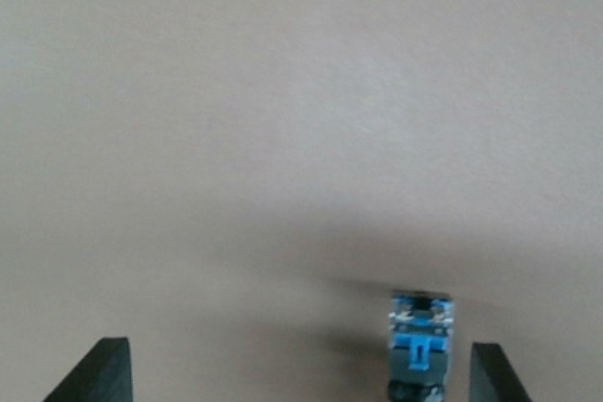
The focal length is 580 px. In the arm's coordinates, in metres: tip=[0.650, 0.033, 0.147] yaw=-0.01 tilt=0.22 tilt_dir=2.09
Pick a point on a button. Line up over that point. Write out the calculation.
Button: pixel (418, 390)
Going straight down, the gripper lands at: (352, 276)
Gap right in the picture ≈ 0.033 m
Gap up in the picture ≈ -0.048 m
Picture right, in the arm's axes = (cos(yaw), sin(yaw)) = (cos(-0.01), sin(-0.01)) = (1.000, -0.010)
Picture up, in the arm's axes = (-sin(yaw), cos(yaw)) = (0.010, 1.000)
Move = gap right * picture right + gap up * picture up = 0.033 * (1.000, -0.010) + (-0.048) * (0.010, 1.000) = (0.033, -0.048) m
Target = tip + move = (0.650, 0.033) + (0.033, -0.048) = (0.683, -0.015) m
Length of the move = sqrt(0.033^2 + (-0.048)^2) = 0.058 m
Lined up before moving (within 0.02 m)? 0.058 >= 0.02, so no
